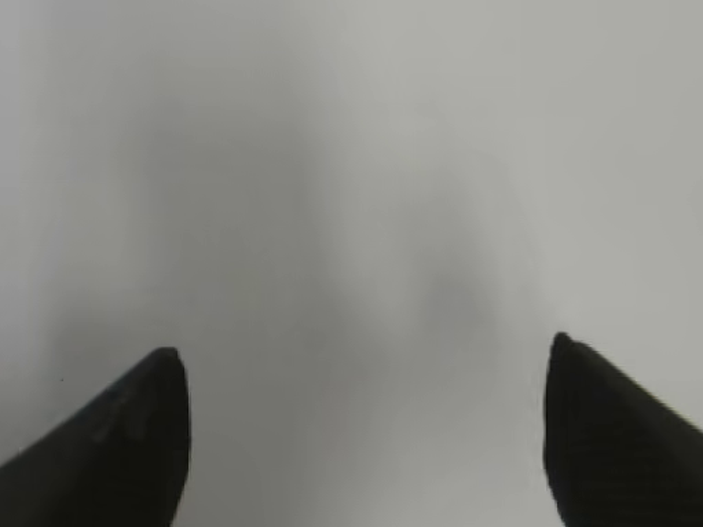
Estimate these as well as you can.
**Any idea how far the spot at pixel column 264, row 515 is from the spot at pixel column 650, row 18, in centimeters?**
18.7

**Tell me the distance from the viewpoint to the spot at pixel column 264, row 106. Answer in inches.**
7.1

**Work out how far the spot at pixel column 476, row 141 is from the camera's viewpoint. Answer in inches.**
7.5

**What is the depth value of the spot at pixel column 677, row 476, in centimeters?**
7.7

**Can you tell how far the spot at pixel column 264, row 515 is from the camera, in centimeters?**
15.6

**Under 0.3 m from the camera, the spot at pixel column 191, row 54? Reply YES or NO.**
YES

